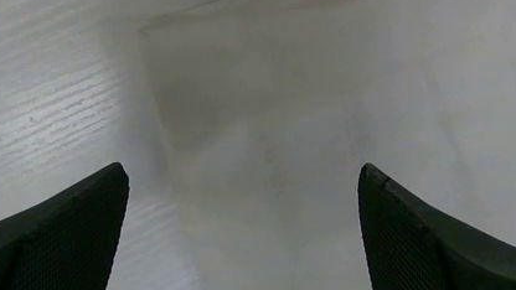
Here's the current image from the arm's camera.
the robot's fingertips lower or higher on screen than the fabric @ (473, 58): lower
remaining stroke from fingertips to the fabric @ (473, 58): 7.0 centimeters
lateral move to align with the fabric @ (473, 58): right by 9.7 centimeters
